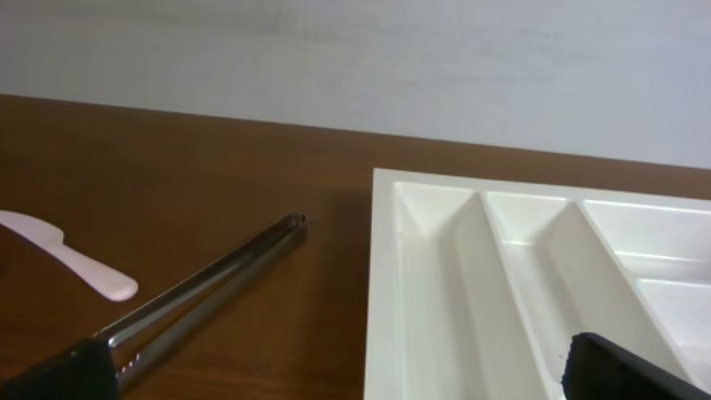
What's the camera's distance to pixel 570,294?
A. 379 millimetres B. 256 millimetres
A
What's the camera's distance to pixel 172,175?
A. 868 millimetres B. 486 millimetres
B
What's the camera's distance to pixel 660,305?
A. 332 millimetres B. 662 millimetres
A
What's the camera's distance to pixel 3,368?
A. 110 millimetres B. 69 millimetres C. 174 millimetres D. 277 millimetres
D
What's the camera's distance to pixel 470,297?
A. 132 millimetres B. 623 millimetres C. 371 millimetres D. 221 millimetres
C
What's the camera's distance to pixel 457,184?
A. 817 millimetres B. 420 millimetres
B
